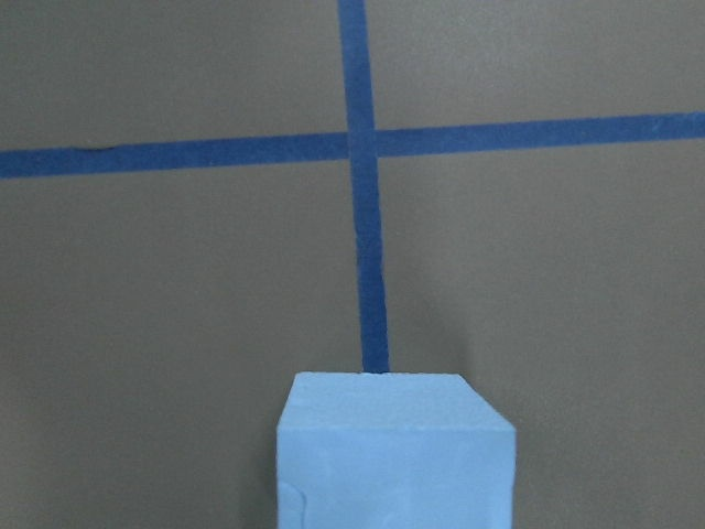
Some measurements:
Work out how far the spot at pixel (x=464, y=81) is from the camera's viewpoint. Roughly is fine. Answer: 0.19 m
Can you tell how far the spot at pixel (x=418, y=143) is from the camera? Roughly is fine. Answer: 0.19 m
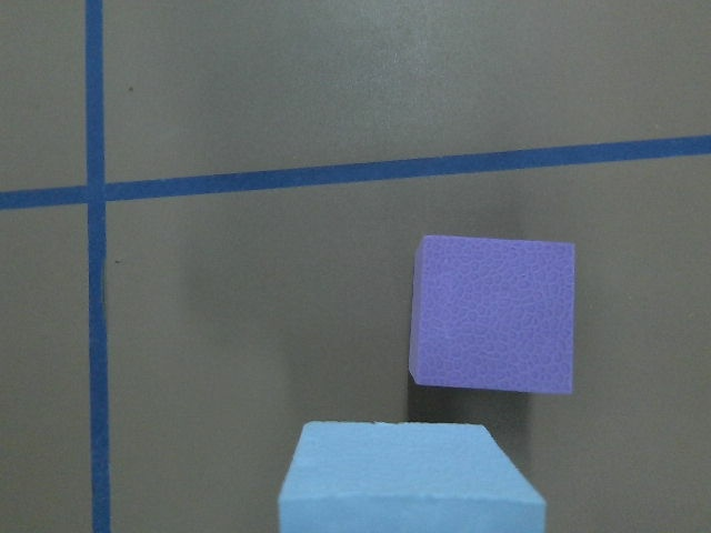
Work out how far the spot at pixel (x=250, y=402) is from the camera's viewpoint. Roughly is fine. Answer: 0.27 m
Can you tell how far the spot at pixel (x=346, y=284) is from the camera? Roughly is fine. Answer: 0.27 m
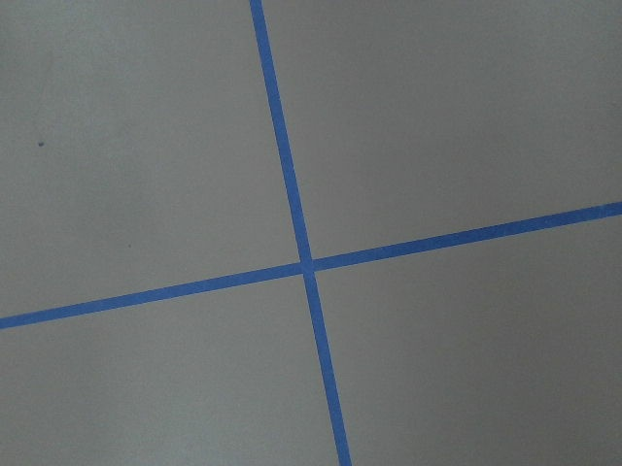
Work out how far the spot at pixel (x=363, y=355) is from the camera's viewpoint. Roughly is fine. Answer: 0.38 m
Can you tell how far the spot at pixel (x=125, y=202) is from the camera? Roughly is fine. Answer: 0.40 m
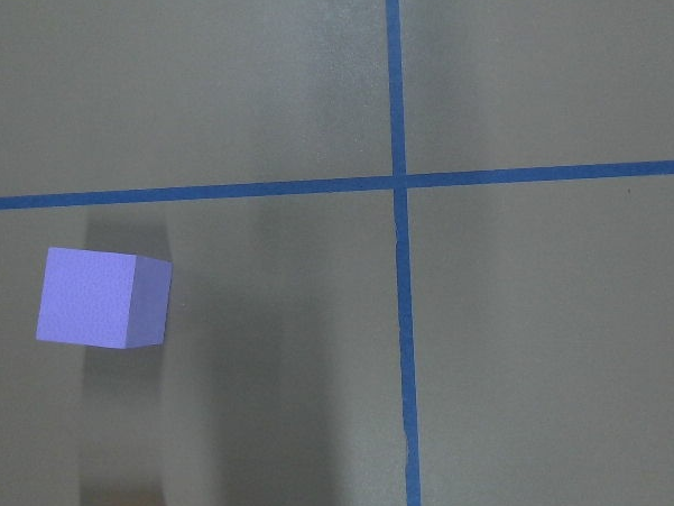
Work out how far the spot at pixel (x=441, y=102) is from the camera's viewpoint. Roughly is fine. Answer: 0.39 m
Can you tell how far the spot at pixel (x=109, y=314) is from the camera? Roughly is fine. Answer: 0.33 m
